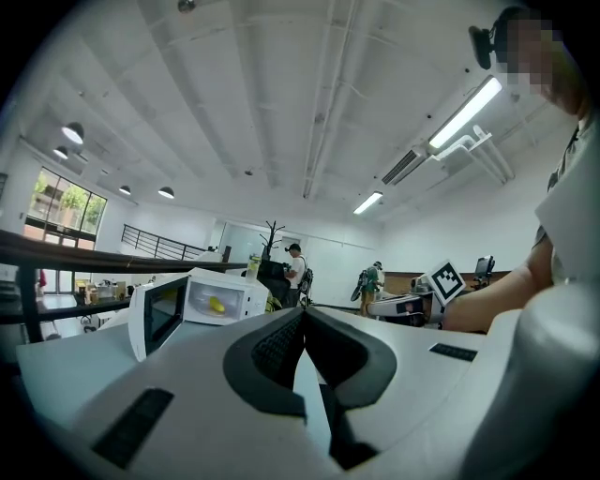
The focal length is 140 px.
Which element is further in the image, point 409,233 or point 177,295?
point 409,233

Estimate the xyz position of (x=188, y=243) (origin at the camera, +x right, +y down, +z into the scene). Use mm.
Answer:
(-3717, 137, 4009)

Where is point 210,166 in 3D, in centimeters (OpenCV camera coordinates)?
(-277.0, -224.1, 365.0)

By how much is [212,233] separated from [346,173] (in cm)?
446.0

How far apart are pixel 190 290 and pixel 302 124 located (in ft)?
9.270

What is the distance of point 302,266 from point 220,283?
1.649 metres

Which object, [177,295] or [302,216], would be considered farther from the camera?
[302,216]

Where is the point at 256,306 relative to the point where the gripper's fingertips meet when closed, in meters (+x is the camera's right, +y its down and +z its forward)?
(-0.248, 0.310, 0.598)

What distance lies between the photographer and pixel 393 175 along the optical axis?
1.893 m

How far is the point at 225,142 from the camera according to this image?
2778mm

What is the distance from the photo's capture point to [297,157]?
9.854ft

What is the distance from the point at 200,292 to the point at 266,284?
682 millimetres

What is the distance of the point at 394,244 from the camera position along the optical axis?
3.721 m

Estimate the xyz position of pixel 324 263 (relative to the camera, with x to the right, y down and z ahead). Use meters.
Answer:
(0.742, 0.763, 4.282)

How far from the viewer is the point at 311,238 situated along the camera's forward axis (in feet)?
14.400

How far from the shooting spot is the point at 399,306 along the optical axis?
0.669ft

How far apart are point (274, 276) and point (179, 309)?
3.190 feet

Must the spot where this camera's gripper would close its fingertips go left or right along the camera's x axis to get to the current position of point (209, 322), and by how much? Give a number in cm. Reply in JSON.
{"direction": "left", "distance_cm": 48.3}

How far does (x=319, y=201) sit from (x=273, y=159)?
1942 millimetres

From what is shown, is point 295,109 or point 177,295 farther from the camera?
point 295,109

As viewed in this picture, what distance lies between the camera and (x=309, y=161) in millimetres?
2906

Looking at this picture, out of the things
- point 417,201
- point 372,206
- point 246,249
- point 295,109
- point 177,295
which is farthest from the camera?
point 246,249

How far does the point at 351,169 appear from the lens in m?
2.863

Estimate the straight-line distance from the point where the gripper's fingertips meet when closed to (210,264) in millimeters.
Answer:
1348

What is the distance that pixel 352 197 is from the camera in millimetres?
3932

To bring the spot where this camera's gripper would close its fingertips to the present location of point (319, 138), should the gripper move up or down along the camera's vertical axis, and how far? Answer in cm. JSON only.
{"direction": "up", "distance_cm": 186.6}

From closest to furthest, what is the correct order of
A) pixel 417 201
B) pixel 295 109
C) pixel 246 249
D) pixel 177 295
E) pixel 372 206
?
1. pixel 177 295
2. pixel 295 109
3. pixel 417 201
4. pixel 372 206
5. pixel 246 249
